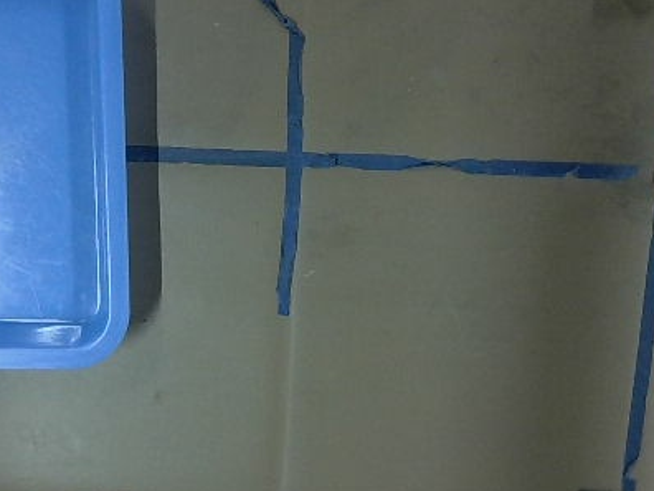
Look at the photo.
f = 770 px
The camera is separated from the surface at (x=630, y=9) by 49 centimetres.
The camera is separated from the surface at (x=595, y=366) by 52 centimetres.
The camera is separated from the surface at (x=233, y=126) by 48 centimetres.
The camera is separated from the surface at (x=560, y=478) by 53 centimetres.
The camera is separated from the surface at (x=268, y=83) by 48 centimetres.
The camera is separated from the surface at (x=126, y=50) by 47 centimetres.
